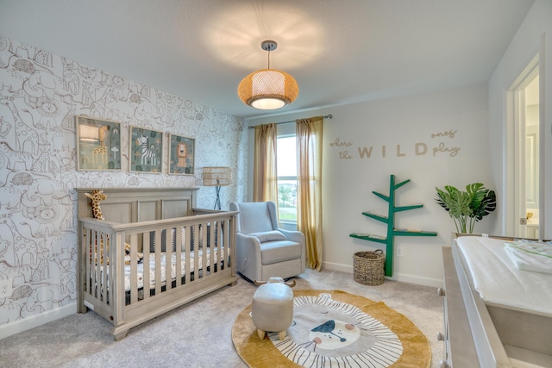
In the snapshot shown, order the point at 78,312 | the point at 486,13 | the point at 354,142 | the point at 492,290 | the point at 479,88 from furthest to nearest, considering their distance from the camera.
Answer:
the point at 354,142 > the point at 479,88 > the point at 78,312 > the point at 486,13 > the point at 492,290

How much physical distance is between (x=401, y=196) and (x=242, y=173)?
242 cm

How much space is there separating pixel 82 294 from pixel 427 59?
3.70 m

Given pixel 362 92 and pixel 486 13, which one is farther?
pixel 362 92

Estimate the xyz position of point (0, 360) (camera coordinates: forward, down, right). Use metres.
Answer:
(1.71, 1.16, -1.82)

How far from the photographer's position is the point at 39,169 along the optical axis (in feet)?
7.05

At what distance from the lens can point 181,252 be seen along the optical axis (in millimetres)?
2607

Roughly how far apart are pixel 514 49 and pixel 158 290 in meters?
3.37

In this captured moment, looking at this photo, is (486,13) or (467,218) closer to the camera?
(486,13)

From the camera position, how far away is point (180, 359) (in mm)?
1733

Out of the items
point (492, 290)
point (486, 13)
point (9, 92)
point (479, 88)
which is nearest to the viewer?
point (492, 290)

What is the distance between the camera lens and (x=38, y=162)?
2143mm

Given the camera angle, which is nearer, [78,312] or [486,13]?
[486,13]

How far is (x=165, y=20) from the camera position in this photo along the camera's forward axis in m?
1.72

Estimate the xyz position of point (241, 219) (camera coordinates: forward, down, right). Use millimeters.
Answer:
(3410, 463, -446)

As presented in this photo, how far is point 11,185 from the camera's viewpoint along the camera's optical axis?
201 cm

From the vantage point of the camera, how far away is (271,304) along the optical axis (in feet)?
6.14

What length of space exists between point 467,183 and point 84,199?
3.90 m

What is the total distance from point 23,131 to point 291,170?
3.01 metres

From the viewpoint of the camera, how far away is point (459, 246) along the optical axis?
3.31 ft

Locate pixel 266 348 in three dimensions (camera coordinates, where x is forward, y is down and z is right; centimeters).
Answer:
(184, 117, -7)

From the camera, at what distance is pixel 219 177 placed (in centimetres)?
347

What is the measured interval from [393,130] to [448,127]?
1.87 feet
